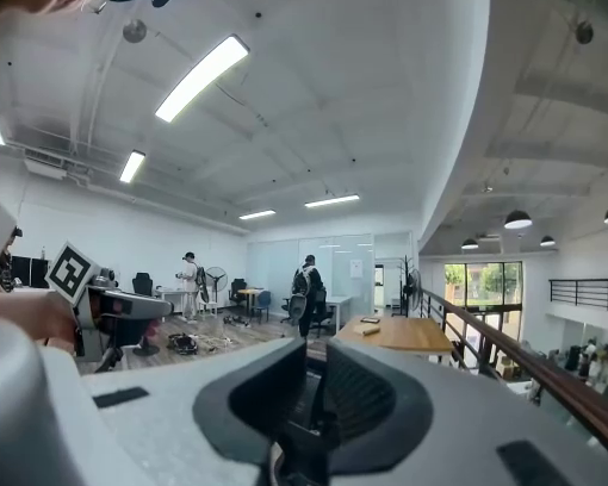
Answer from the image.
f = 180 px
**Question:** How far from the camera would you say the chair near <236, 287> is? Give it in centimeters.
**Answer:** 564.3

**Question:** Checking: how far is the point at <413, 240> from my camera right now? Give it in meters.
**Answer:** 3.893

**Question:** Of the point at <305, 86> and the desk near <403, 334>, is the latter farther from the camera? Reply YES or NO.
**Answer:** NO

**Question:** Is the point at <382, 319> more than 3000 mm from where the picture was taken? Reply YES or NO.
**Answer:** NO

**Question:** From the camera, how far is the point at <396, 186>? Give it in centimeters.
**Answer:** 424.3

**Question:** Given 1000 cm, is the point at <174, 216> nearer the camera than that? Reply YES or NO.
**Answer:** YES

